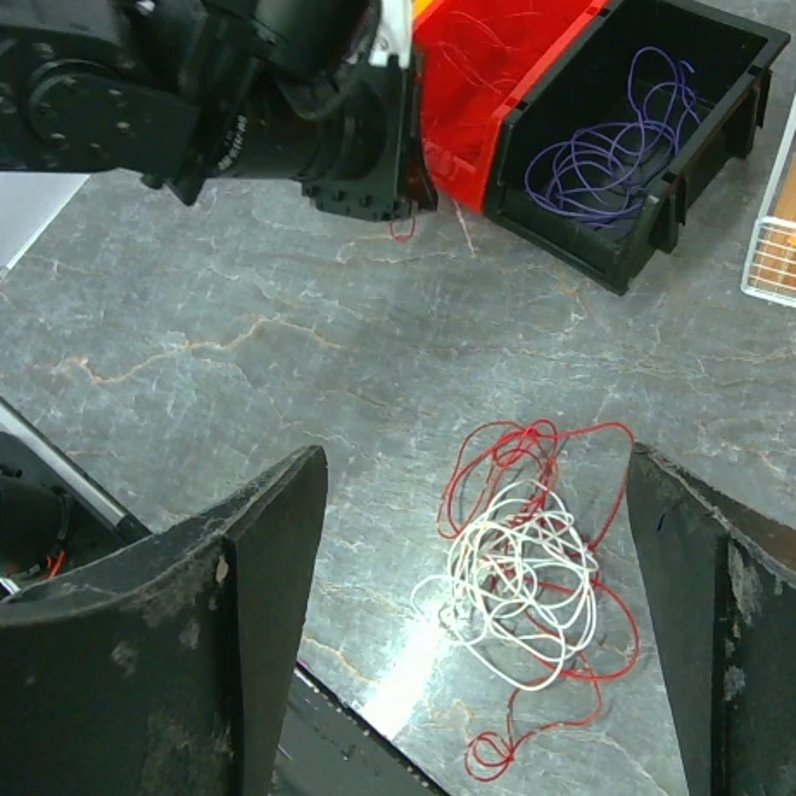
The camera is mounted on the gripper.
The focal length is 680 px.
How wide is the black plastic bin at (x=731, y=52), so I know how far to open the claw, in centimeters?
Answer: Looks like 12.7 centimeters.
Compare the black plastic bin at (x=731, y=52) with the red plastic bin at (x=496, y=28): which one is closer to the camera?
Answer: The black plastic bin is nearer the lens.
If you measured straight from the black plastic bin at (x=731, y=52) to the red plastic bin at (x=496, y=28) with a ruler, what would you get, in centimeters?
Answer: 19.7 centimeters or so.
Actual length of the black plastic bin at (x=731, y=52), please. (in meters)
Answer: Probably 0.184 meters.
